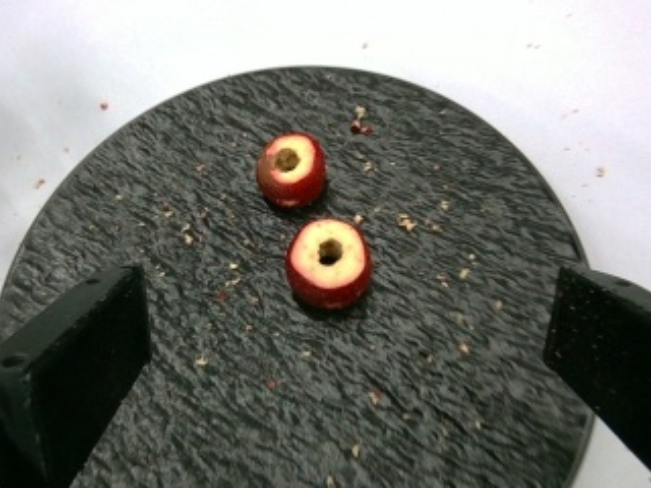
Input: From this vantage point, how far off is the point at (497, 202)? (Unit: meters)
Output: 0.168 m
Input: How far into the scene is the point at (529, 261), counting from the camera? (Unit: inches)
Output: 6.1 in
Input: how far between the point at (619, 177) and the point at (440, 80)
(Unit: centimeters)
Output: 9.1 cm
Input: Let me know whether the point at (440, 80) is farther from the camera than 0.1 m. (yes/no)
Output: yes
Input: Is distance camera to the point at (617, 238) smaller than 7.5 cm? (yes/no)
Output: no
